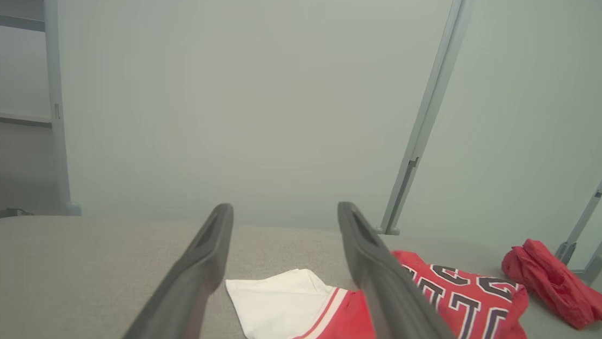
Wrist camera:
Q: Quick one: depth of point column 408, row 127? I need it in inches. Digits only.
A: 33.0
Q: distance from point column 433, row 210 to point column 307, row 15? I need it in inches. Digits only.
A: 29.6
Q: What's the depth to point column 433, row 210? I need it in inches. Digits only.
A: 37.8
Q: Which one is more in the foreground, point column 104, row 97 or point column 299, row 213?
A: point column 104, row 97
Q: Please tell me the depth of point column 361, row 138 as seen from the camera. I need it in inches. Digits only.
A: 32.0
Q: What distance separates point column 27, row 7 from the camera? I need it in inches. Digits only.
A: 22.9
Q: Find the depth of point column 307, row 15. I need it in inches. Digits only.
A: 26.8
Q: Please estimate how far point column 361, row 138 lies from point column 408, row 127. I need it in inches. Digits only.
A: 6.1
